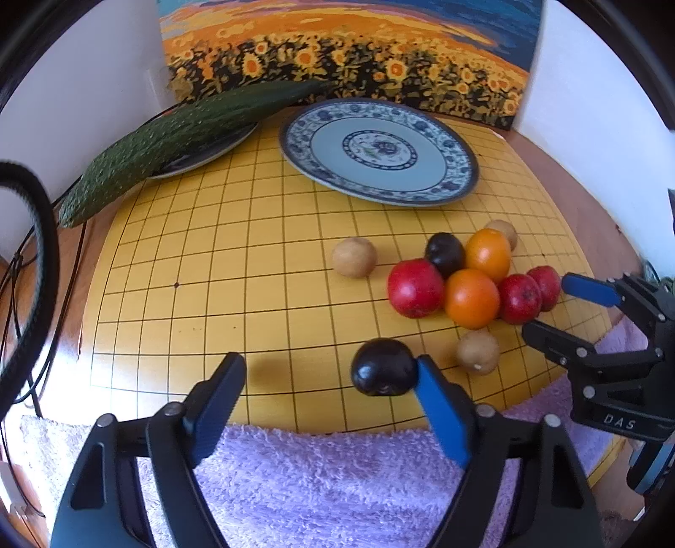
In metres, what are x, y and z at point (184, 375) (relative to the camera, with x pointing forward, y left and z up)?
(0.119, 0.077, -0.048)

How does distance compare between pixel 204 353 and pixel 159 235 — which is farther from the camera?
pixel 159 235

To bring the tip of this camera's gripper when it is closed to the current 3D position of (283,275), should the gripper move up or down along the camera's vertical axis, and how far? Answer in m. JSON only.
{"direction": "up", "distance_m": 0.041}

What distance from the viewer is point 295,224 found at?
0.541ft

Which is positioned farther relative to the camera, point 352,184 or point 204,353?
point 352,184

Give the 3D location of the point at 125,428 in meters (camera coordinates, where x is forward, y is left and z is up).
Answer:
(0.055, 0.066, -0.046)

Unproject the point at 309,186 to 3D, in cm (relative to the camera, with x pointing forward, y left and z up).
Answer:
(18.2, 1.2, 7.6)

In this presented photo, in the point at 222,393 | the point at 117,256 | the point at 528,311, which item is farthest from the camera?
the point at 117,256

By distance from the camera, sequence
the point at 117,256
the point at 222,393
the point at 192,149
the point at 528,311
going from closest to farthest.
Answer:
the point at 222,393
the point at 528,311
the point at 117,256
the point at 192,149

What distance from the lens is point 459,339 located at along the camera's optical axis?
0.431 ft

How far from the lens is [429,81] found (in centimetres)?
23.2

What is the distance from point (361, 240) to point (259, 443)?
0.369ft

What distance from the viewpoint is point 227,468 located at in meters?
0.09

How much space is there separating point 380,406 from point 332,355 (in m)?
0.04

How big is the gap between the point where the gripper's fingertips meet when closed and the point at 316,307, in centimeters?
2.6

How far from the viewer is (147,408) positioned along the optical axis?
108mm

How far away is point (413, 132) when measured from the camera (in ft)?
0.72

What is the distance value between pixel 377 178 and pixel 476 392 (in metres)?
0.16

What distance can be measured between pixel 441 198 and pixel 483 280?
0.236 feet

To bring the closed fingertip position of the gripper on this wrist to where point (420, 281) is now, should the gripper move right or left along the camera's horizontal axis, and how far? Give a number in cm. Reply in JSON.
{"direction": "right", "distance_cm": 4.4}

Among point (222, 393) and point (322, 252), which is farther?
point (322, 252)

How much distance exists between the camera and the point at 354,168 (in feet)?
0.61

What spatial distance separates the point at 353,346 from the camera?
130 mm

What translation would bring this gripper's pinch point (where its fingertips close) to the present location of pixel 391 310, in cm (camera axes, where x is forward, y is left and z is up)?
(0.8, -3.6, 2.2)

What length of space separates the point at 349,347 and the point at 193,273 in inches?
4.15

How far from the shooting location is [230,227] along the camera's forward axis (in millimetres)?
164

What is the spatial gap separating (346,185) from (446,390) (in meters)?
0.14
